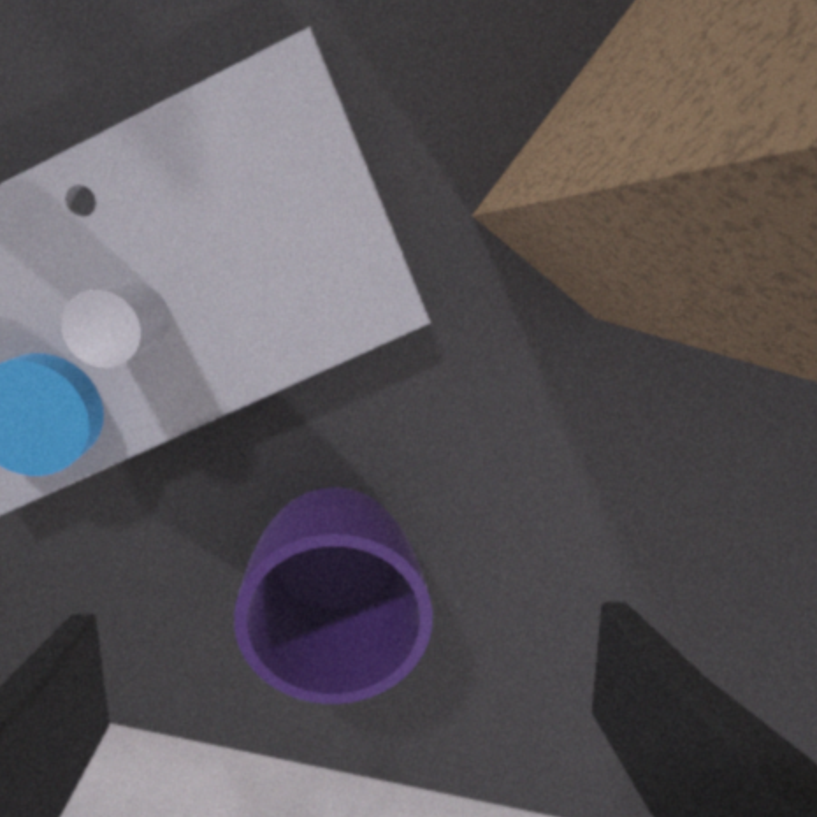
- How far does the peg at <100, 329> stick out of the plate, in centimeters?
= 2.4
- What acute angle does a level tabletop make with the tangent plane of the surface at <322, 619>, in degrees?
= 79
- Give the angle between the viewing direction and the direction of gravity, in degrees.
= 18
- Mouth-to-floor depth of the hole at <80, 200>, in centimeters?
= 0.5
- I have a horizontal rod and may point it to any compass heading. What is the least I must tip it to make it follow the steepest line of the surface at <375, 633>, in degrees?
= 85
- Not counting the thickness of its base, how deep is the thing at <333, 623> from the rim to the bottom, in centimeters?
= 3.4
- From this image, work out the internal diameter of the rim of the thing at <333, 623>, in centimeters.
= 4.6
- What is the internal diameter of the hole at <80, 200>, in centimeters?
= 0.8
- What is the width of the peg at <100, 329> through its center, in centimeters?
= 1.8
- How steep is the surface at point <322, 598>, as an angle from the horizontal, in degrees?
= 2
